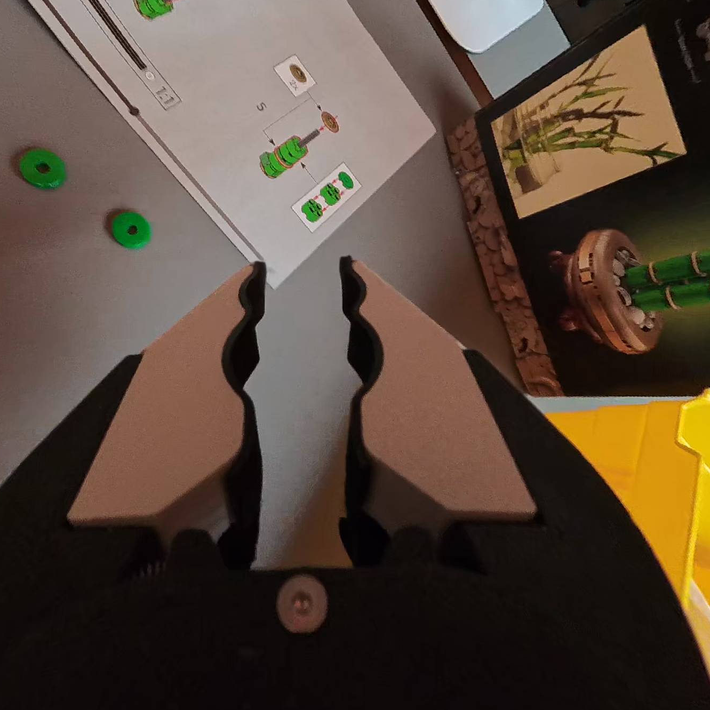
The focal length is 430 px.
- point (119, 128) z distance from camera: 17.3 centimetres
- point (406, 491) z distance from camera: 7.1 centimetres
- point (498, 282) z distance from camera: 29.6 centimetres
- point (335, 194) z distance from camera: 23.9 centimetres
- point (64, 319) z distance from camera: 16.0 centimetres
